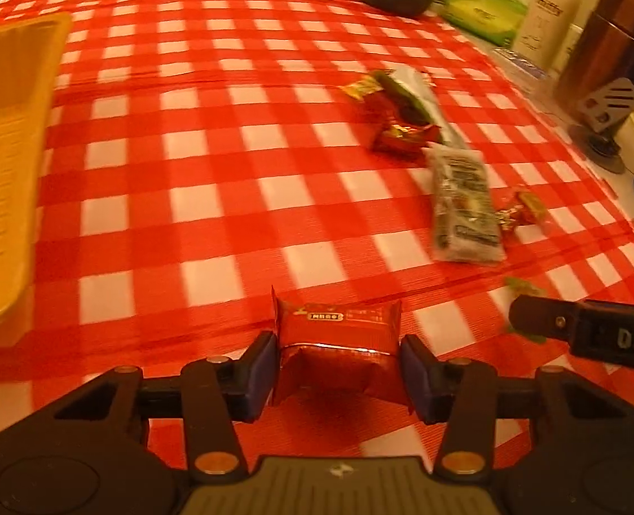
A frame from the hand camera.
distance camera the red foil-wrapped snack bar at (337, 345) Around 144mm.
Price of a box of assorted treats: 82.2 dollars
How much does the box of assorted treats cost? The box of assorted treats costs 82.2 dollars.
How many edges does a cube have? A cube has 12 edges.
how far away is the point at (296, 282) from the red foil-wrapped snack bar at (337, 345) Around 77mm.
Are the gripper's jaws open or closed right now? Partly open, around a red packet
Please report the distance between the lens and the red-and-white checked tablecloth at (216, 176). The depth is 255mm.
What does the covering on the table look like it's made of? Fabric or fabric-like plastic
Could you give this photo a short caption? Robot gripper with a wrapped snack
